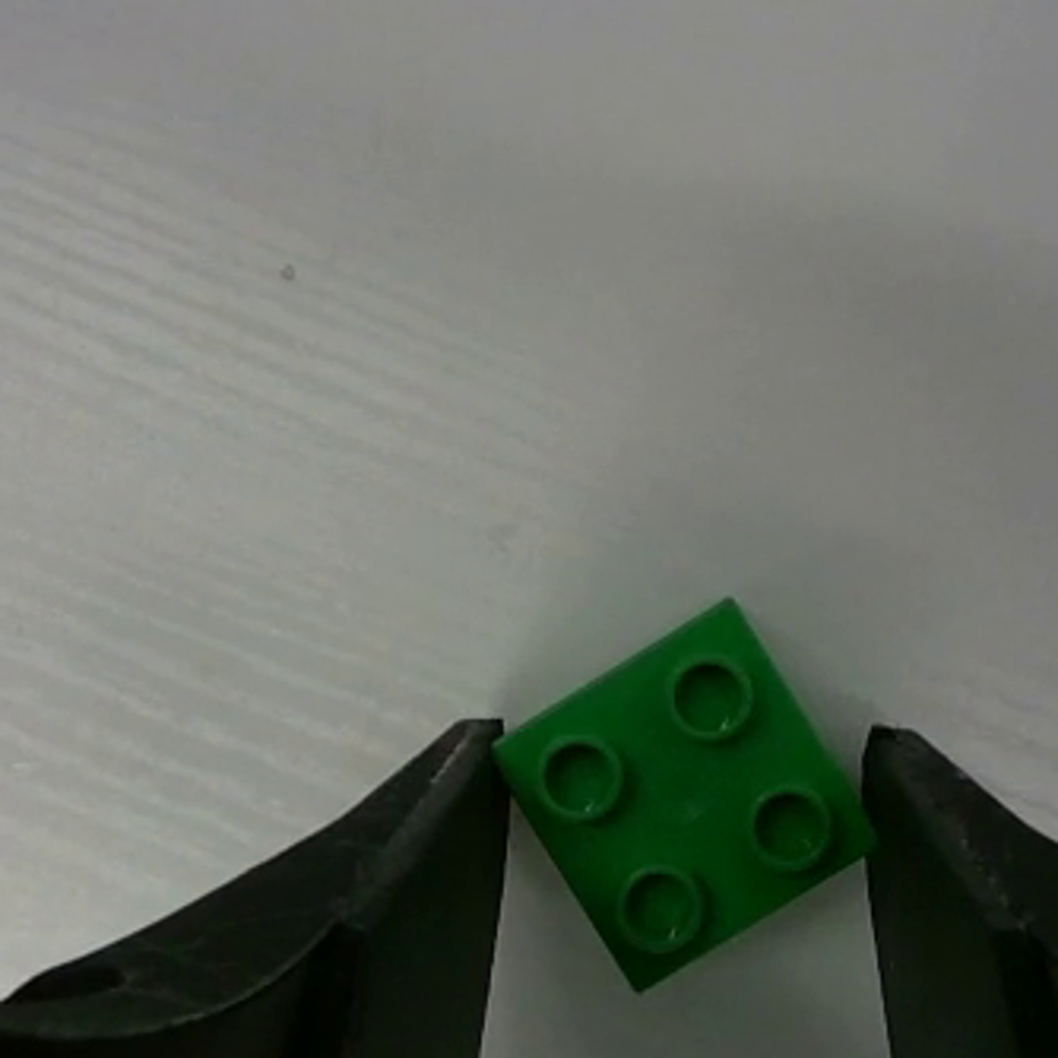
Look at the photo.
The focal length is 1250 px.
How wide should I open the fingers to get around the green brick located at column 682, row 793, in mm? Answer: 32 mm or so.
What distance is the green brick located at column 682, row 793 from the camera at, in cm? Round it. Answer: About 14 cm from the camera.
